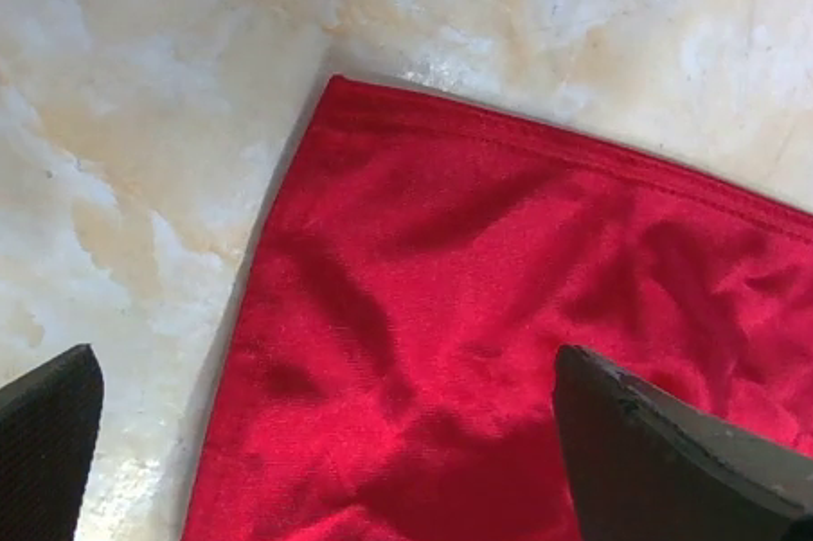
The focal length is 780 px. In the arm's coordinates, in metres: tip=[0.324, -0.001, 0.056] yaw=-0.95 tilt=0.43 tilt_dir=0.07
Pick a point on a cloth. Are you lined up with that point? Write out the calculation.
Cloth: at (481, 239)
Where the gripper would land: (286, 266)
Gap right in the image ≈ 0.048 m
Gap up in the image ≈ 0.002 m
Image right, in the arm's axes = (cos(yaw), sin(yaw)) = (cos(-0.95), sin(-0.95)) = (0.582, -0.813)
Image up, in the arm's axes = (-sin(yaw), cos(yaw)) = (0.813, 0.582)
Move = gap right · image right + gap up · image up = 0.048 · (0.582, -0.813) + 0.002 · (0.813, 0.582) = (0.030, -0.038) m
New position = tip + move = (0.324, -0.001) + (0.030, -0.038) = (0.354, -0.039) m
Length of the move = √(0.030² + (-0.038)²) = 0.048 m
Lined up (within 0.02 m)? 0.048 ≥ 0.02, so no
